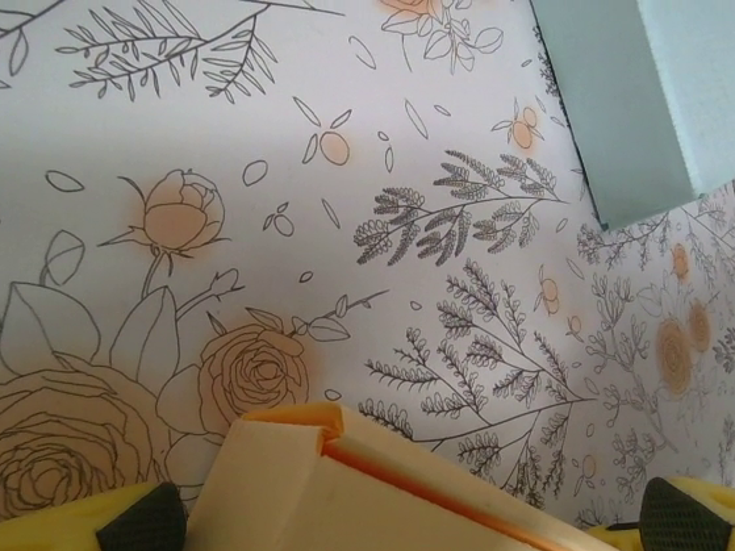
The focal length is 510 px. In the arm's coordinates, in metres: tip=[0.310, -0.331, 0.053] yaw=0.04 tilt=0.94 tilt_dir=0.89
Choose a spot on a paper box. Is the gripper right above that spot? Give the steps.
Paper box: pixel (412, 539)
Spot straight below the gripper: (412, 503)
Gap right in the image ≈ -0.009 m
Gap up in the image ≈ -0.004 m
Image right, in the arm's axes = (cos(yaw), sin(yaw)) = (cos(0.04), sin(0.04)) = (0.999, 0.040)
Image up, in the arm's axes = (-sin(yaw), cos(yaw)) = (-0.040, 0.999)
Move = gap right × image right + gap up × image up = -0.009 × (0.999, 0.040) + (-0.004) × (-0.040, 0.999) = (-0.009, -0.004) m
Goal = tip + move = (0.310, -0.331) + (-0.009, -0.004) = (0.301, -0.335) m
Length of the move = √((-0.009)² + (-0.004)²) = 0.010 m
Lined up (within 0.02 m)? 0.010 < 0.02, so yes
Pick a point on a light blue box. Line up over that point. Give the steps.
Light blue box: pixel (662, 99)
Spot straight below the gripper: (412, 503)
Gap right in the image ≈ 0.119 m
Gap up in the image ≈ 0.130 m
Image right, in the arm's axes = (cos(yaw), sin(yaw)) = (cos(0.04), sin(0.04)) = (0.999, 0.040)
Image up, in the arm's axes = (-sin(yaw), cos(yaw)) = (-0.040, 0.999)
Move = gap right × image right + gap up × image up = 0.119 × (0.999, 0.040) + 0.130 × (-0.040, 0.999) = (0.114, 0.135) m
Goal = tip + move = (0.310, -0.331) + (0.114, 0.135) = (0.424, -0.196) m
Length of the move = √(0.114² + 0.135²) = 0.177 m
Lined up already (within 0.02 m)? 0.177 ≥ 0.02, so no
